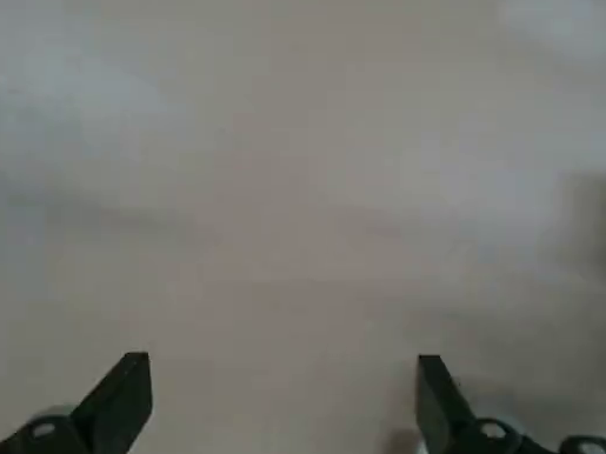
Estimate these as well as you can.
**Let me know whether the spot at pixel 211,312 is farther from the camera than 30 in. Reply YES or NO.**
NO

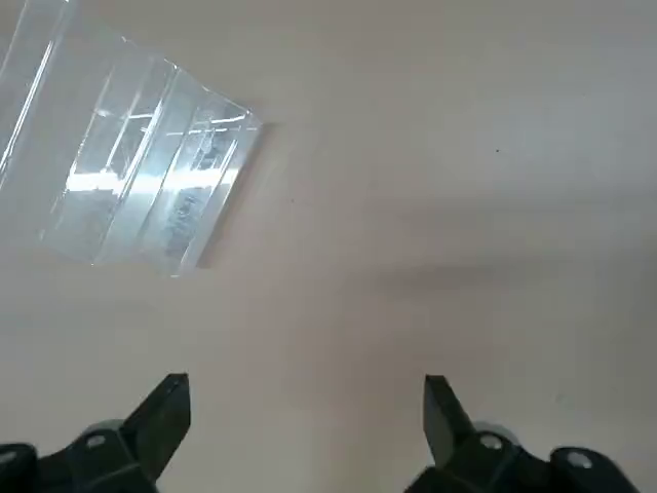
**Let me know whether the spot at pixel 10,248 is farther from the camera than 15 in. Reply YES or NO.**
YES

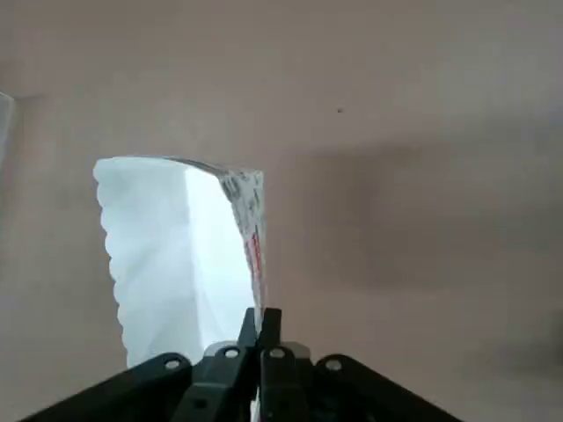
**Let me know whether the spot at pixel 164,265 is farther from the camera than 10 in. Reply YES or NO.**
NO

